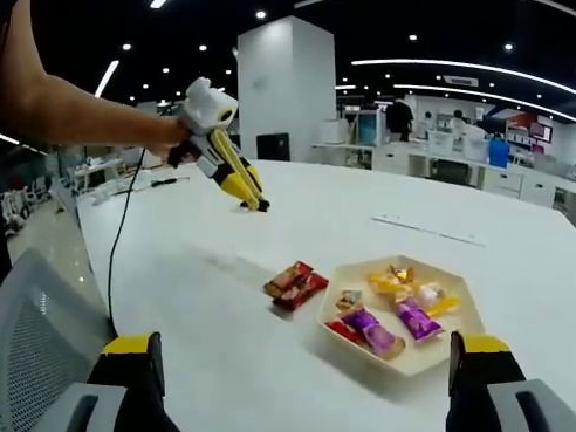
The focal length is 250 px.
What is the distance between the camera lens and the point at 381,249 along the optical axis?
17.82 inches

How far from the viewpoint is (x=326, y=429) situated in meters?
0.153

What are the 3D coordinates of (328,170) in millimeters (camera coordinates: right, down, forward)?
(203, -234, 1237)

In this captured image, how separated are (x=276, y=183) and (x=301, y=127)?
2.152m

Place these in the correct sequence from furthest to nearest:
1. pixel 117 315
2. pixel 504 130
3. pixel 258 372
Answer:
pixel 504 130 > pixel 117 315 > pixel 258 372

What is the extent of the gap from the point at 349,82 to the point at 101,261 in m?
6.217

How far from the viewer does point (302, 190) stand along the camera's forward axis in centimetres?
88.5

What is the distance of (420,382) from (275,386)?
0.148 meters

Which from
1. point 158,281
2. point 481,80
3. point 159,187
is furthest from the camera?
point 481,80

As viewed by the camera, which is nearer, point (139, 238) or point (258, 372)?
point (258, 372)

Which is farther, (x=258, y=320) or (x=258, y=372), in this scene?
(x=258, y=320)

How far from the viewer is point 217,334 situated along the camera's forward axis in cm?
27.5

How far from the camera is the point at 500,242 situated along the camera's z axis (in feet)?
1.379

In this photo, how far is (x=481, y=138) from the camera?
172.8 cm

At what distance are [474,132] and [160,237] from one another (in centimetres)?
255.1

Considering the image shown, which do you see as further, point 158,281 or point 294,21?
point 294,21

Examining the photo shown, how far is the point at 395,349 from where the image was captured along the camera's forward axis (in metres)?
0.217

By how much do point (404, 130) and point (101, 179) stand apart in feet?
19.158

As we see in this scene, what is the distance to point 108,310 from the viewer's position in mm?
300

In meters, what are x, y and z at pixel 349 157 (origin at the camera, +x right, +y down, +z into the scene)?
(0.848, -0.826, 3.322)

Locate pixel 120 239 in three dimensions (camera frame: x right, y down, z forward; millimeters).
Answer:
(-460, 58, 560)

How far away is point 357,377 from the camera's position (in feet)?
0.669

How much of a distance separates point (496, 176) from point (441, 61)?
11.295 ft
